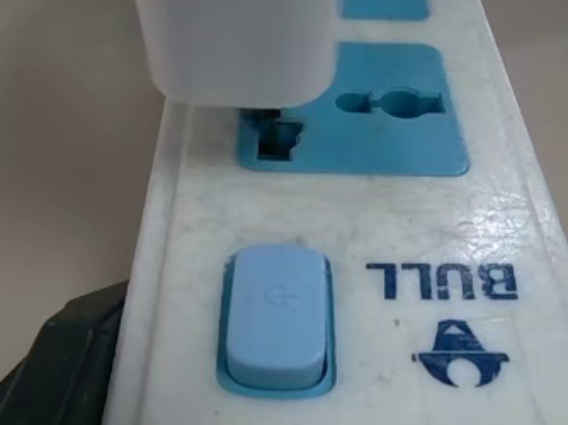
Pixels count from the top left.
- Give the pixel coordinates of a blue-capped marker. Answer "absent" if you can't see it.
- absent
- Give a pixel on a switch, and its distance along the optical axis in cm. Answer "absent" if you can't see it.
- (276, 320), 8 cm
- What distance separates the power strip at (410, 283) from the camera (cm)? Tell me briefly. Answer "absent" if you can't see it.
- In camera coordinates, the power strip at (410, 283) has a depth of 8 cm.
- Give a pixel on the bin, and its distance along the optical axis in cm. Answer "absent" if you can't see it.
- absent
